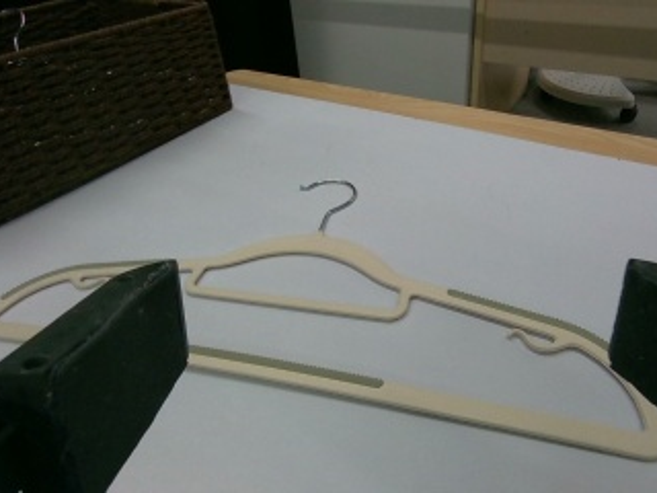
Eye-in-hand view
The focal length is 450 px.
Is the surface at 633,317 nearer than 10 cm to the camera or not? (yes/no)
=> Yes.
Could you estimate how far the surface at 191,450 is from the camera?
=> Depth: 22.0 cm.
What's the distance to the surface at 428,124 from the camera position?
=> 46.4 cm.
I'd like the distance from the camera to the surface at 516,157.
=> 39.0 cm from the camera.
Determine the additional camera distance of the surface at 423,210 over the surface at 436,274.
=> About 5.7 cm further away.
